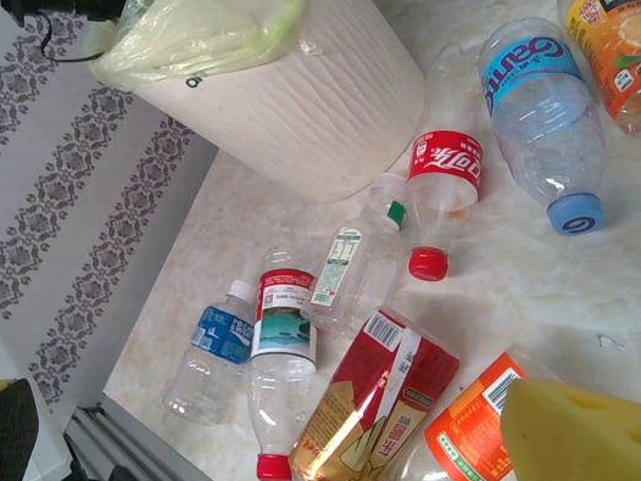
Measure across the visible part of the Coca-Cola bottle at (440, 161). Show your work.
Physical size ~ 5.8 cm
Edges: (412, 157), (480, 169)
Size in the image = sqrt((480 - 412)**2 + (169 - 157)**2) = 69 px
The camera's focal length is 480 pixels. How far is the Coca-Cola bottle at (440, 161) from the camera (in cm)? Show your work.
Distance = focal length * physical size / size in the image = 480 * 5.8 / 69 = 40.3 cm
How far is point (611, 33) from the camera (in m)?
0.343
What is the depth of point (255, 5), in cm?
38.6
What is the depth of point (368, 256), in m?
0.431
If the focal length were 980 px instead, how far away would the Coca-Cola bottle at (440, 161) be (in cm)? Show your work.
Distance = focal length * physical size / size in the image = 980 * 5.8 / 69 = 82.4 cm
